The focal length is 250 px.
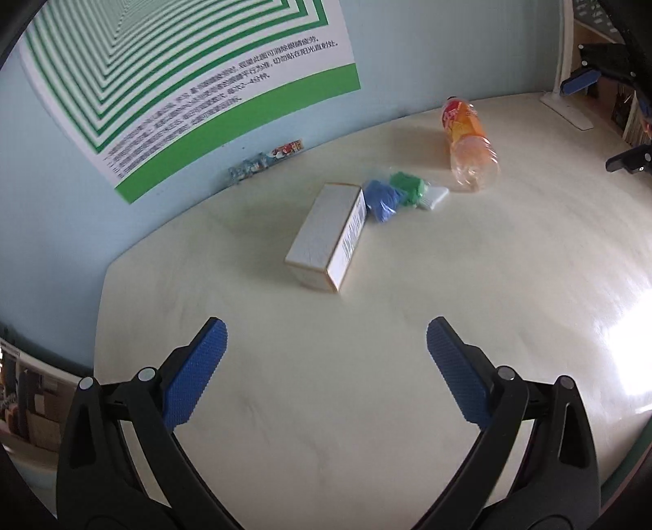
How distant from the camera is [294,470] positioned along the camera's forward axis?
9.14 inches

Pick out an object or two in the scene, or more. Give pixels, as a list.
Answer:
- white carton box (326, 236)
- green striped poster (183, 69)
- blue wrapper (382, 199)
- empty orange-labelled bottle (468, 140)
- green wrapper (407, 187)
- cream table (407, 387)

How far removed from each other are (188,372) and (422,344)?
0.886 ft

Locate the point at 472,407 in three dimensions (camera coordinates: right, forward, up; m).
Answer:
(0.051, 0.067, -0.051)

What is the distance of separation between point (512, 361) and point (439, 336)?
0.824 feet

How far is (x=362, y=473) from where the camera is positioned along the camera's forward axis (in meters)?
0.219

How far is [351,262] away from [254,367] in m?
0.195

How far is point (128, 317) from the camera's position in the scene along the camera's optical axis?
378 millimetres

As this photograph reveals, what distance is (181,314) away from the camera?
0.359 meters

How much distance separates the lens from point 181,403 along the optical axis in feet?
0.222

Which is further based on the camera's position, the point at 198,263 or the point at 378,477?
the point at 198,263

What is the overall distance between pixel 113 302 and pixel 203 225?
0.291 meters

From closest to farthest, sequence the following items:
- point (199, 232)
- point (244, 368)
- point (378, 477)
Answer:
point (378, 477), point (244, 368), point (199, 232)

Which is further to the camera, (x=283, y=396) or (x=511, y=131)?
(x=511, y=131)

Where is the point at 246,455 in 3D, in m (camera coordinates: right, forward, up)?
(-0.108, 0.247, -0.253)

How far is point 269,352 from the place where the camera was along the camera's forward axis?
31.0 cm

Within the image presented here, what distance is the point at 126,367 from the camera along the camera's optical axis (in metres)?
0.329

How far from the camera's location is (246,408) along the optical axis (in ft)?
0.915
